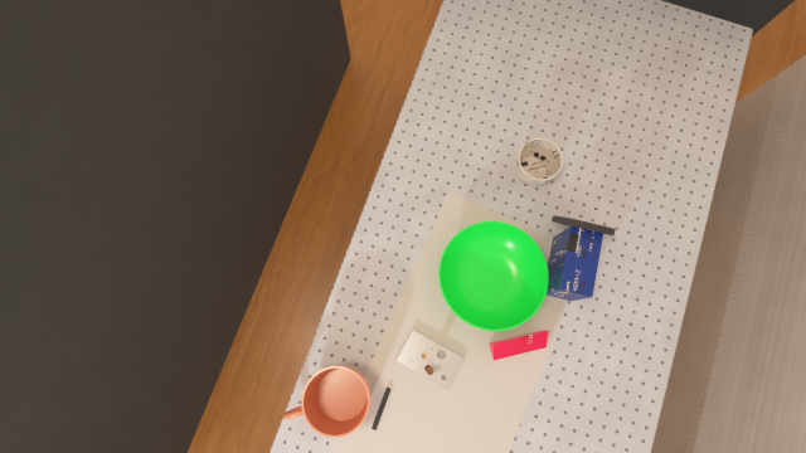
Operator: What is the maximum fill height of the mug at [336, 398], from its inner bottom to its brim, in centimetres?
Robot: 8.5
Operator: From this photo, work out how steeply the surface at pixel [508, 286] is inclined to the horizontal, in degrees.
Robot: 4
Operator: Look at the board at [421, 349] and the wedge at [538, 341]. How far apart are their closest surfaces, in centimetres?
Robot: 4.6
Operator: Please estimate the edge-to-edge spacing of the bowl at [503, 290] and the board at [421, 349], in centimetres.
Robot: 6.0
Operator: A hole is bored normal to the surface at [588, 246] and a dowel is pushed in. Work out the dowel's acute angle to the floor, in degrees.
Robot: 90
